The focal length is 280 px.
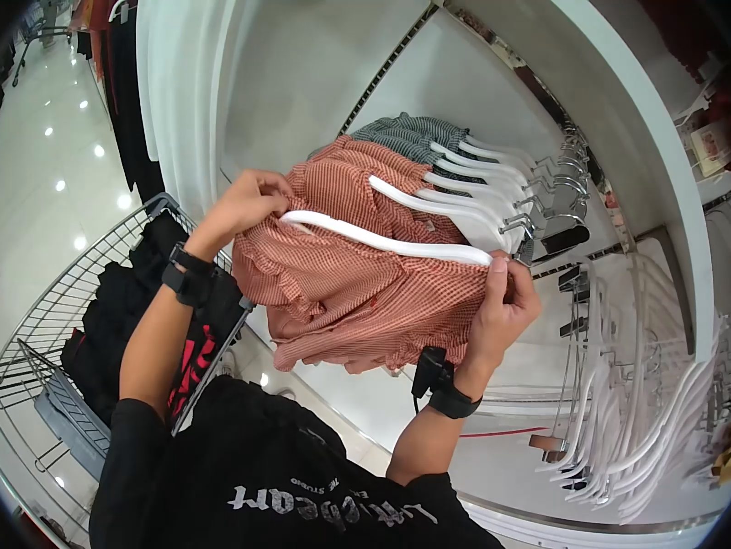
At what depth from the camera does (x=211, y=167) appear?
48.5 cm

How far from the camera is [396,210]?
33.7cm

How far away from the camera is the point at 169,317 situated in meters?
0.233

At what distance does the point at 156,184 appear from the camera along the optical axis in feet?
2.374

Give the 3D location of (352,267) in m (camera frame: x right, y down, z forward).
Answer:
(-0.015, -0.008, 0.321)

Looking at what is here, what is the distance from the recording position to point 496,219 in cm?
27.1

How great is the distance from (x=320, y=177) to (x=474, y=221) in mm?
197

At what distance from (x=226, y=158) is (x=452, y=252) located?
52.36 inches

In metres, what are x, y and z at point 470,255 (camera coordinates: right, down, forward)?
(0.096, -0.018, 0.245)

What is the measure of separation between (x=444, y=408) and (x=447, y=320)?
0.342 feet

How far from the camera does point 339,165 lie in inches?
12.50

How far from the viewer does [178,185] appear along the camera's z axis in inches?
22.32

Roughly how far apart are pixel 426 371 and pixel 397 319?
2.90 inches

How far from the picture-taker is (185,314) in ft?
0.841

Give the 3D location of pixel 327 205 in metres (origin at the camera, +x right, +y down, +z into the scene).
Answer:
(-0.050, -0.092, 0.365)

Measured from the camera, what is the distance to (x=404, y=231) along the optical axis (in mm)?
349
